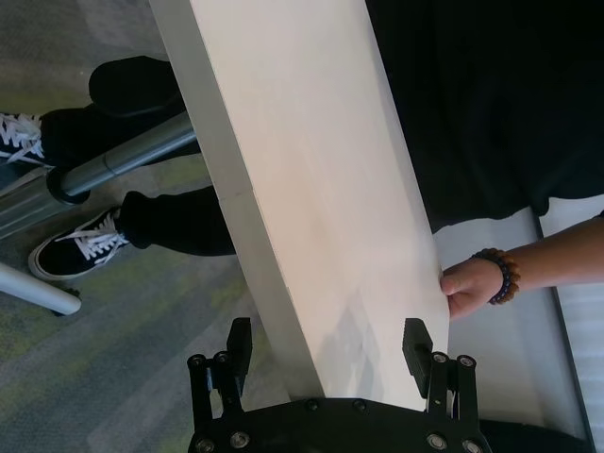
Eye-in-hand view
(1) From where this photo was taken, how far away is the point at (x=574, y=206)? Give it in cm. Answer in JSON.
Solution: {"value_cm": 110.3}
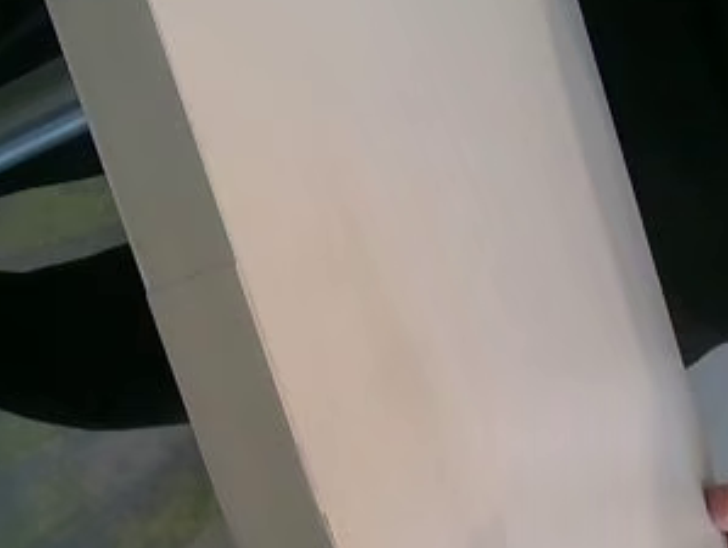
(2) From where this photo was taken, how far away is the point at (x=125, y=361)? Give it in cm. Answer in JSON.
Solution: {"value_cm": 73.8}
